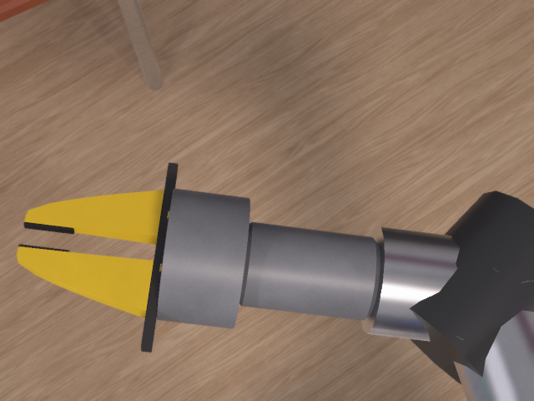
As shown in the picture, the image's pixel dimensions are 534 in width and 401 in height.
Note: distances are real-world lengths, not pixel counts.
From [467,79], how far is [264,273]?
1146 millimetres

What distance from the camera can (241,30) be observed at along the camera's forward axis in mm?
1605

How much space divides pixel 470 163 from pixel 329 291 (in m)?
1.074

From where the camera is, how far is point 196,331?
58.23 inches

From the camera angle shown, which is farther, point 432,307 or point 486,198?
point 486,198

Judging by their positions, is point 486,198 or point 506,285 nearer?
point 506,285

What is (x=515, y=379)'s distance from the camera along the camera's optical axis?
1.632 ft

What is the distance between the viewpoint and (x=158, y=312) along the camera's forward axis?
517mm

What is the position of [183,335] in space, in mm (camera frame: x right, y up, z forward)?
(-134, -216, 1478)

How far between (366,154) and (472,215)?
3.314 feet

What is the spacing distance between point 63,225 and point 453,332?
230mm

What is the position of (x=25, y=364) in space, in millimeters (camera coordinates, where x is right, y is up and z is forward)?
(-384, -261, 1467)

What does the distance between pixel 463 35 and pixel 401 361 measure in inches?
22.53

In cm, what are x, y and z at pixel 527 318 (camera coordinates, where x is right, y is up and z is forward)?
(14.5, -6.6, 51.2)

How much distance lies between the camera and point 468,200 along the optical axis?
60.26 inches

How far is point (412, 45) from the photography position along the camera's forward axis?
1.598m

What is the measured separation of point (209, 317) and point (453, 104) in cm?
113.4

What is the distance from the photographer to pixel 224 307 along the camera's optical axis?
20.13 inches

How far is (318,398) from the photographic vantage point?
145.3 cm

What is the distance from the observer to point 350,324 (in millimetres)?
1481

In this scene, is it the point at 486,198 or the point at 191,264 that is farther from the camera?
the point at 486,198
